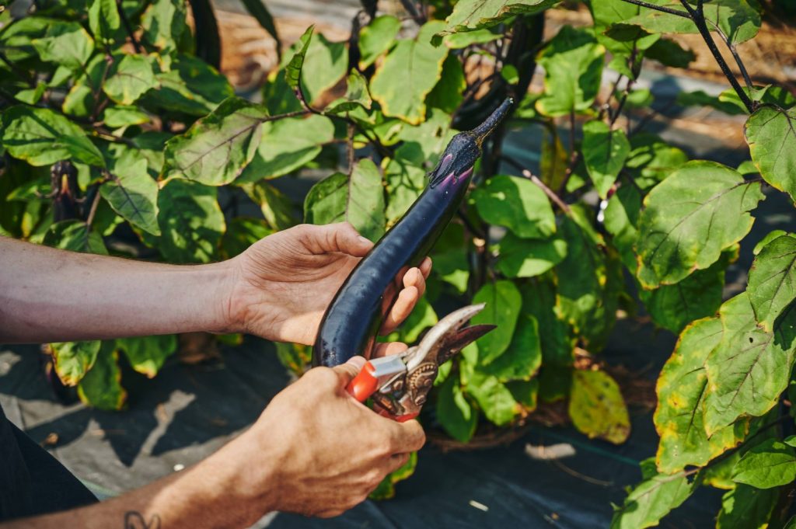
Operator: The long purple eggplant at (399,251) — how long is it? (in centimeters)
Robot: 24.8 centimeters.
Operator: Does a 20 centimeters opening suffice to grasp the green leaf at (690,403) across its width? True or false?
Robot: True.
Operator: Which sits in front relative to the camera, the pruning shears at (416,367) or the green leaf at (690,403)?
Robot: The pruning shears.
